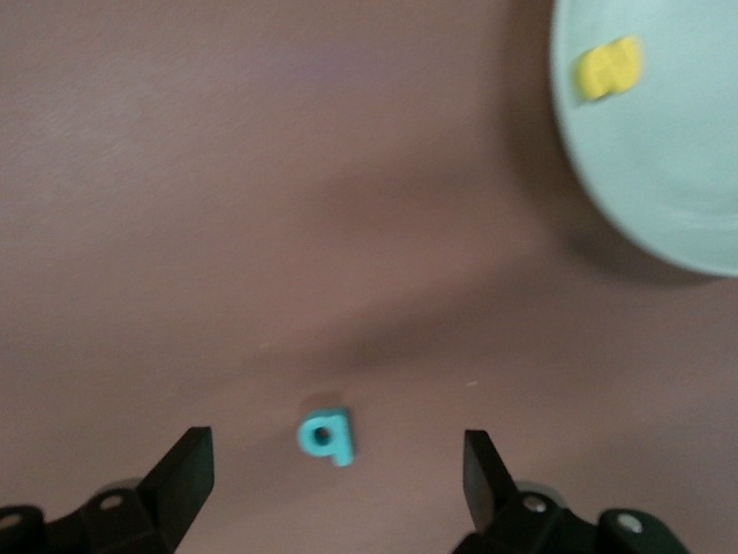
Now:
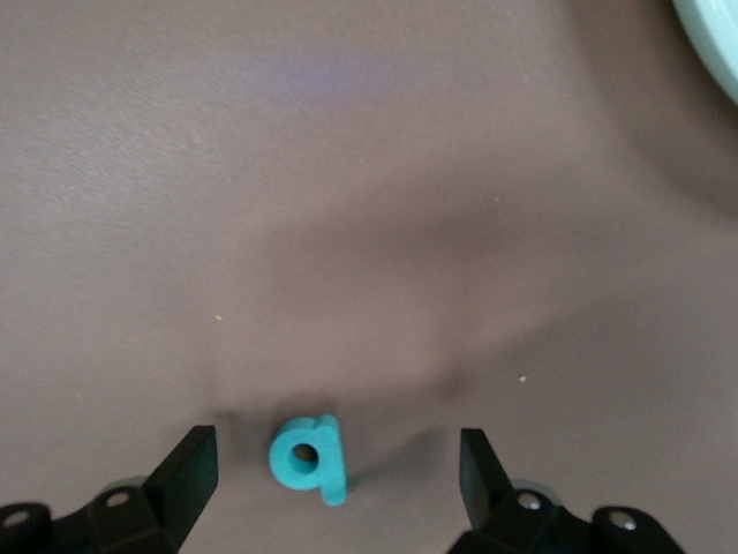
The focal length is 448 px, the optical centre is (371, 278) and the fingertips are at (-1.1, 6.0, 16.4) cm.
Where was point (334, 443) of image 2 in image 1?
[344, 426]
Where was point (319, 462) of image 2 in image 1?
[333, 438]
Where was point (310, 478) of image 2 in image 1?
[325, 449]
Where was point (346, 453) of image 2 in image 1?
[351, 431]
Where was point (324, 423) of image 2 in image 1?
[336, 413]
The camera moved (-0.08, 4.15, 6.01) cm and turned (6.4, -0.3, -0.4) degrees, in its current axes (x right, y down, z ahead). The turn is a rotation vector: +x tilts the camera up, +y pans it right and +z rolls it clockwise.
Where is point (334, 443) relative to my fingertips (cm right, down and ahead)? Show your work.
Match in image 1: (344, 426)
Lens distortion: small
Corrected for the turn = (344, 426) rotated by (-6.4, 0.3, 0.4) degrees = (344, 484)
Shift in y = 484 − 443 = 41 px
Pixels from centre = 484 − 278 = 206 px
Depth = (focal length × move down − pixels from centre × move ahead) ÷ shift = (448 × 4.15 − 206 × 6.01) ÷ 41 = (1859.2 − 1238.06) ÷ 41 = 621.14 ÷ 41 = 15.1 cm
Right of the camera = (x − centre x) × depth ÷ focal length = (334 − 371) × 15.1 ÷ 448 = -1.2 cm
Down from the camera = (y − centre y) × depth ÷ focal length = (443 − 278) × 15.1 ÷ 448 = 5.6 cm
Offset = (right, down, depth) − fingertips = (-1.2, 5.6, 15.1) − (-1.1, 6.0, 16.4) = (-0.1, -0.4, -1.3) cm
Between the fingers? yes
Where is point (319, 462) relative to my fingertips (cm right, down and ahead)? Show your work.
Match in image 1: (333, 438)
Lens distortion: small
Corrected for the turn = (333, 438) rotated by (-6.4, 0.3, 0.4) degrees = (332, 497)
Shift in y = 497 − 462 = 35 px
Pixels from centre = 497 − 278 = 219 px
Depth = (focal length × move down − pixels from centre × move ahead) ÷ shift = (448 × 4.15 − 219 × 6.01) ÷ 35 = (1859.2 − 1316.19) ÷ 35 = 543.01 ÷ 35 = 15.5 cm
Right of the camera = (x − centre x) × depth ÷ focal length = (319 − 371) × 15.5 ÷ 448 = -1.8 cm
Down from the camera = (y − centre y) × depth ÷ focal length = (462 − 278) × 15.5 ÷ 448 = 6.4 cm
Offset = (right, down, depth) − fingertips = (-1.8, 6.4, 15.5) − (-1.1, 6.0, 16.4) = (-0.7, 0.4, -0.9) cm
Between the fingers? yes
